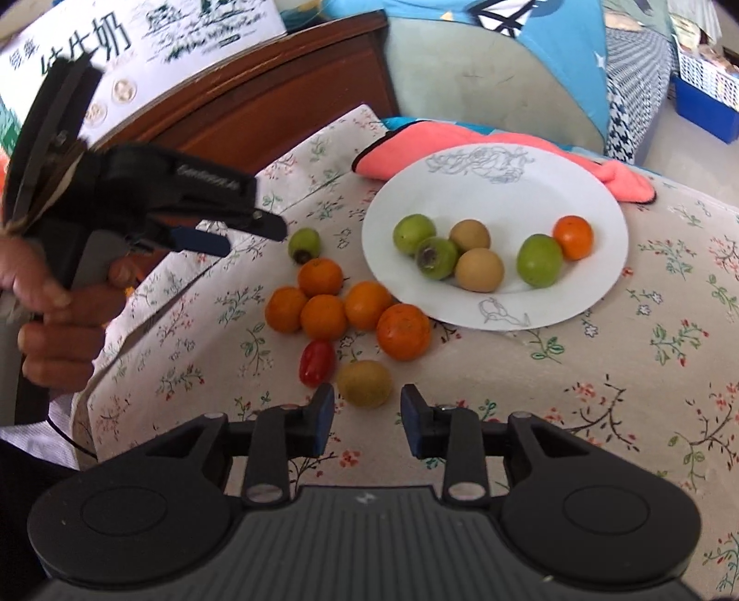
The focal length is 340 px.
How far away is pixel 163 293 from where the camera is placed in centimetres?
31.1

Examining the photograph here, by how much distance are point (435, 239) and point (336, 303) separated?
0.07 meters

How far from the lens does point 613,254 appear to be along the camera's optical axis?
18.4cm

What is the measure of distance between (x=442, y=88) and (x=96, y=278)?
18.31 inches

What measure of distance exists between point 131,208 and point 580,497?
207 mm

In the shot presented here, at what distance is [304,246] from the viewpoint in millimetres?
271

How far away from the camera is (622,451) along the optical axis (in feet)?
0.42

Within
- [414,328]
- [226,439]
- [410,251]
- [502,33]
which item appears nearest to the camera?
[226,439]

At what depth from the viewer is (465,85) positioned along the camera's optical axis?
0.37 meters

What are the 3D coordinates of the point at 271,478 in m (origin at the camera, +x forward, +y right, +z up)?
(0.061, -0.019, -0.033)

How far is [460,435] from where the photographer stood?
79mm

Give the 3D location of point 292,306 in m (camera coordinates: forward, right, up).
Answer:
(0.228, -0.049, 0.003)

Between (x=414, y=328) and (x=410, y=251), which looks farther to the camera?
(x=410, y=251)

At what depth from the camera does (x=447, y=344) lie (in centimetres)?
20.0

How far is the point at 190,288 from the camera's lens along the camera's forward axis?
0.33m

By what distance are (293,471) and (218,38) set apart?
0.46 m

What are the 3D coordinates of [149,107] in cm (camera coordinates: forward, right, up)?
(25.9, -22.4, 21.1)

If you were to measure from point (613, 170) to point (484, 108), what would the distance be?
0.21m

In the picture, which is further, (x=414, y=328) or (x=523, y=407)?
(x=414, y=328)

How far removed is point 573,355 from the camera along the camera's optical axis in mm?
168

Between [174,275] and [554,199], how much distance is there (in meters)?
0.36

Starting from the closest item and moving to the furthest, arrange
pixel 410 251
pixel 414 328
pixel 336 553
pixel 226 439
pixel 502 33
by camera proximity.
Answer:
1. pixel 336 553
2. pixel 226 439
3. pixel 414 328
4. pixel 410 251
5. pixel 502 33
